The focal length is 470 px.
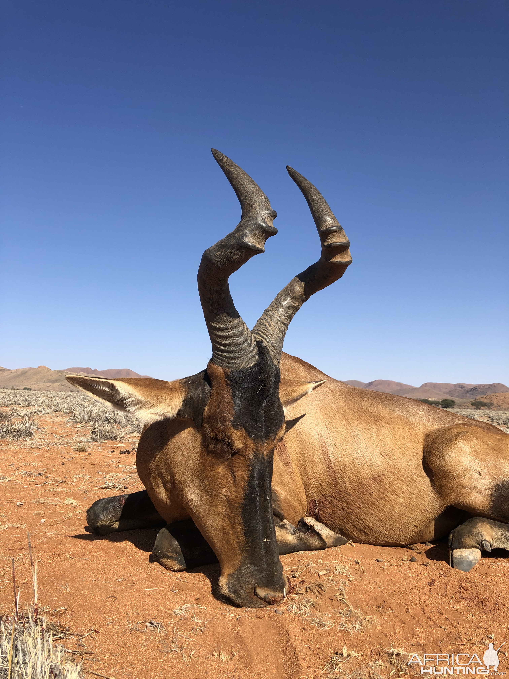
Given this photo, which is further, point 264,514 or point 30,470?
point 30,470

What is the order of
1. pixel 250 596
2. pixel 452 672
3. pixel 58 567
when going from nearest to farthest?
pixel 452 672, pixel 250 596, pixel 58 567

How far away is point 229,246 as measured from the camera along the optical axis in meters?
3.56

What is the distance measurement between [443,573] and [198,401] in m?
2.65

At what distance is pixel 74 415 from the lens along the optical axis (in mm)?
15508

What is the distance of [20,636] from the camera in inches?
102

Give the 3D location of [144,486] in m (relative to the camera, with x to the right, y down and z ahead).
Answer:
(-1.30, 1.75, 5.59)

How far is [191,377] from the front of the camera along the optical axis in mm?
4180

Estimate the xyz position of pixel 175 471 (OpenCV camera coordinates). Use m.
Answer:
(-0.69, 1.15, 4.08)

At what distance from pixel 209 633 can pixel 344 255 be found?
137 inches

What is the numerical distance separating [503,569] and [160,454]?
10.7 ft

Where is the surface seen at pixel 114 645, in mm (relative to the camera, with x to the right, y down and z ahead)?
(-846, 1844, 2836)

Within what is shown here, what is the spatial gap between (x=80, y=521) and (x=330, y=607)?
3.41 m

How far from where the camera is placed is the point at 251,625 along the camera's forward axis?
310 cm

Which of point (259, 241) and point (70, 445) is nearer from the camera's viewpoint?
point (259, 241)

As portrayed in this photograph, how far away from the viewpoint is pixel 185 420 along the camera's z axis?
13.5 ft

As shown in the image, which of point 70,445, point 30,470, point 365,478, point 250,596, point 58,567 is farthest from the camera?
point 70,445

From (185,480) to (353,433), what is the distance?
2127mm

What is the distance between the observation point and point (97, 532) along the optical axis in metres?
5.01

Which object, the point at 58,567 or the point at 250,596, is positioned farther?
the point at 58,567

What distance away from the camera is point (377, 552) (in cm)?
480

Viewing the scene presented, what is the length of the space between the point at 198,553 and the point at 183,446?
3.09ft

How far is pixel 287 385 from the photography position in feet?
15.3
